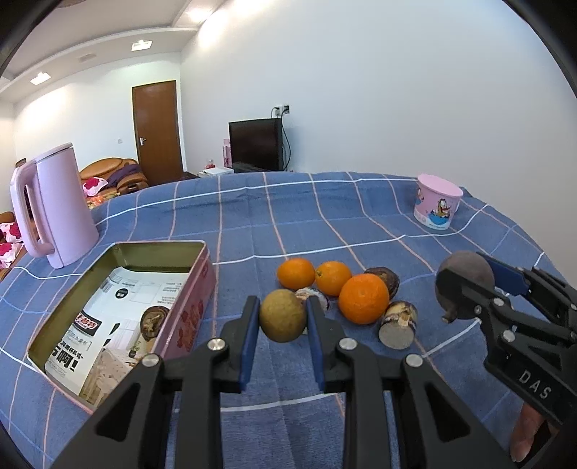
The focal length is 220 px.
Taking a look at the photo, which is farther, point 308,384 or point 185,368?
point 308,384

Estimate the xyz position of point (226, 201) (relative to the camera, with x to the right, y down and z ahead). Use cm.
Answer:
(-10.1, -8.1, 38.5)

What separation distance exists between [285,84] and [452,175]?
1.366 m

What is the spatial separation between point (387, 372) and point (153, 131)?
14.915 ft

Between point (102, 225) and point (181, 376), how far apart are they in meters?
0.478

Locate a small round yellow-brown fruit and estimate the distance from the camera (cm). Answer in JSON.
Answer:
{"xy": [283, 318], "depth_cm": 10.4}

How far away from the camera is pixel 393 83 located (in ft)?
2.698

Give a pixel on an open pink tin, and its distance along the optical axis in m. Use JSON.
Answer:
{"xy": [202, 288], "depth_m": 0.204}

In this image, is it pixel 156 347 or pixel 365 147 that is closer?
pixel 156 347

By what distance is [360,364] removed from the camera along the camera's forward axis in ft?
0.213

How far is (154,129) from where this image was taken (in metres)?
3.198

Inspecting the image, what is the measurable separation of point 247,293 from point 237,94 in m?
2.390

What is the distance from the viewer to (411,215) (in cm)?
40.6

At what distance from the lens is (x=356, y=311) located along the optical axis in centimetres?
17.6

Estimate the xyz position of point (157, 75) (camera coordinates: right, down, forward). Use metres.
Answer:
(-2.343, -3.196, 2.686)

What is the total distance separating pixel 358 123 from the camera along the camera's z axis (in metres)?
1.114

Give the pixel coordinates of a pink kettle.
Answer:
(54, 205)

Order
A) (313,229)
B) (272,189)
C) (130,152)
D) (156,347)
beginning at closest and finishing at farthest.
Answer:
(156,347) → (313,229) → (272,189) → (130,152)

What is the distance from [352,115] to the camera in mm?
1115

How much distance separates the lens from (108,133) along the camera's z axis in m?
2.584
